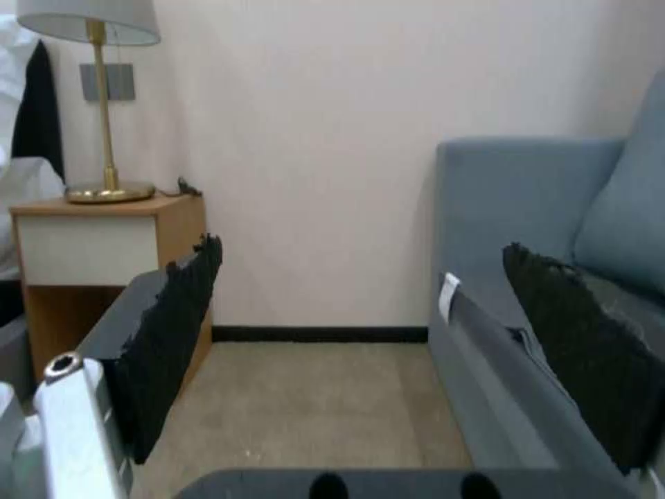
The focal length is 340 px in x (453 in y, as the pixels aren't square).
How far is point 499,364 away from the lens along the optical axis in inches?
24.71

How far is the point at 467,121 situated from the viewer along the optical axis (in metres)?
1.162

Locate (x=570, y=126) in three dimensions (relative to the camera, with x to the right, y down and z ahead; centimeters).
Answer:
(82.0, -32.4, 115.3)

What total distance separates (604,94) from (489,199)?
518 mm

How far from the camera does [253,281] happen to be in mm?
1267

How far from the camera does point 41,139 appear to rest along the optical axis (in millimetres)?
1127

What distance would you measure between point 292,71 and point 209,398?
2.753 ft

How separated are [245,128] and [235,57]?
17.9 cm

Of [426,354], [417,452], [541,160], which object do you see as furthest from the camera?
[426,354]

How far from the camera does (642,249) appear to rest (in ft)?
2.563

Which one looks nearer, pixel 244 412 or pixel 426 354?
pixel 244 412

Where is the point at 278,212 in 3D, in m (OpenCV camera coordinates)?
(-0.198, -0.106, 1.227)

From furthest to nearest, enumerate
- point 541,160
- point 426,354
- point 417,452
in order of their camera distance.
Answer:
point 426,354 > point 541,160 > point 417,452

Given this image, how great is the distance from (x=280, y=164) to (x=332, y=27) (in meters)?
0.388

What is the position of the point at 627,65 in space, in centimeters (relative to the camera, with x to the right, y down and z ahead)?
(98.0, -46.5, 111.5)

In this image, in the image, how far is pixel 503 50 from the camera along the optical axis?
1120 mm

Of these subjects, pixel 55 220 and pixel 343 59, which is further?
pixel 343 59

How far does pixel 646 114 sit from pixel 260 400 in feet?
4.046

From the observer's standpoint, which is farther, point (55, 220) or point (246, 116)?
point (246, 116)

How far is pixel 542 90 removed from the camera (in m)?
1.137

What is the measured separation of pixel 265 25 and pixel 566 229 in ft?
3.539

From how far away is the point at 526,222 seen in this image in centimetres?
103.8

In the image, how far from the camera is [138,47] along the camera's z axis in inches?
44.88
